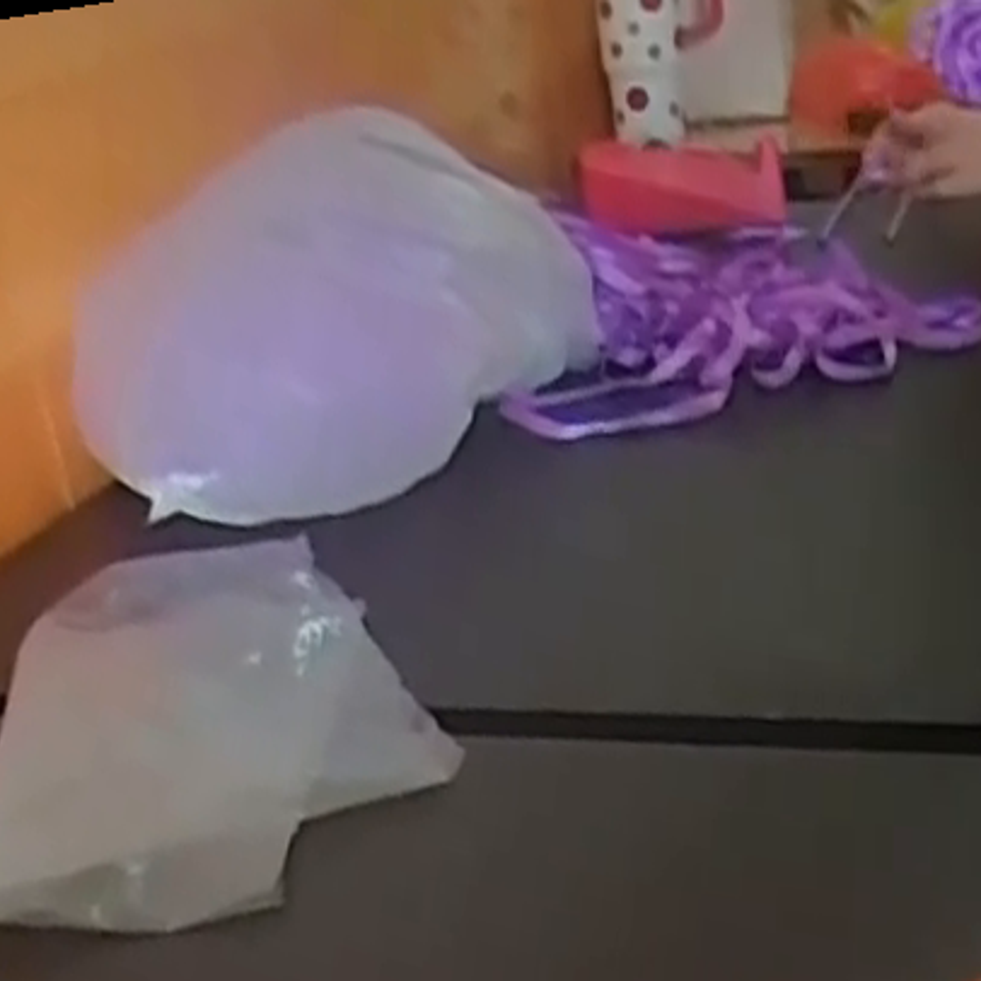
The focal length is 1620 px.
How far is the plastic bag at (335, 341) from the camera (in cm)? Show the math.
Opposite edges: (121, 483), (529, 193)
True span ≈ 24.1 cm
Span in the image = sqrt((529 - 121)^2 + (483 - 193)^2) = 501 px
Distance = focal length * true span / span in the image = 1620 * 24.1 / 501 = 77.9 cm
